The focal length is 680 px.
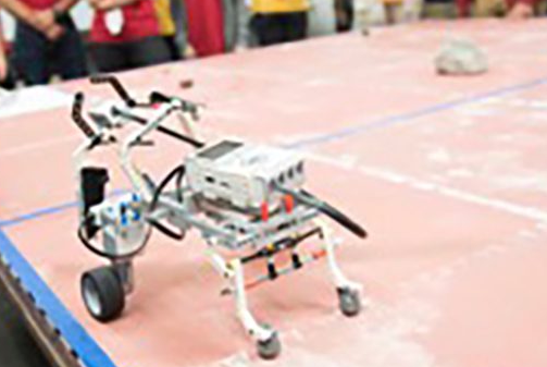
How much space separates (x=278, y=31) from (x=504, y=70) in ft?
8.16

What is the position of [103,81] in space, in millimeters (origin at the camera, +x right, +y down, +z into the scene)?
(-225, -136, 880)

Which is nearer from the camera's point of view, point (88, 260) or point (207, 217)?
point (207, 217)

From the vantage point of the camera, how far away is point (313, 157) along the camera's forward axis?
1.57 meters

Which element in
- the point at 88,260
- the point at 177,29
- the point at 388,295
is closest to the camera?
the point at 388,295

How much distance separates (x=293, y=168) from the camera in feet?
2.60

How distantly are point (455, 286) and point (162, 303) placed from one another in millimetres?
395

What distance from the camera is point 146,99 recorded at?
2.99 feet

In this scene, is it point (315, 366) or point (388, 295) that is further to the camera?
point (388, 295)

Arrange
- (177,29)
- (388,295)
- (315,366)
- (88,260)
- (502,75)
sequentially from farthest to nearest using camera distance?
(177,29) → (502,75) → (88,260) → (388,295) → (315,366)

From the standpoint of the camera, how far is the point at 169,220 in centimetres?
87

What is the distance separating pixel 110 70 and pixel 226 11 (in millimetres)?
857

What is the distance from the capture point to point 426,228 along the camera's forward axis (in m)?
1.14

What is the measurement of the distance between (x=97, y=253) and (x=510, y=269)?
57 centimetres

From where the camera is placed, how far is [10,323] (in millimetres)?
2201

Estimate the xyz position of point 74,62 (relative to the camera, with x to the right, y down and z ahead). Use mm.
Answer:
(-1104, -671, 3657)

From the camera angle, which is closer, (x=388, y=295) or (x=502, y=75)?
(x=388, y=295)

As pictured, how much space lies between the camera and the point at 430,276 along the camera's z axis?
0.98 meters

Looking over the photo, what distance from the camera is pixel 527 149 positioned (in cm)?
152

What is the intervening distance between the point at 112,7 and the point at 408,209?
251 centimetres

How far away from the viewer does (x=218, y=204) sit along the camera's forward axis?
827 millimetres

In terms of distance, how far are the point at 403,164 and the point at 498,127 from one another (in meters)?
0.36

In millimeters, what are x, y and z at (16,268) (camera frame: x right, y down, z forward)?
(-434, 144, 1110)
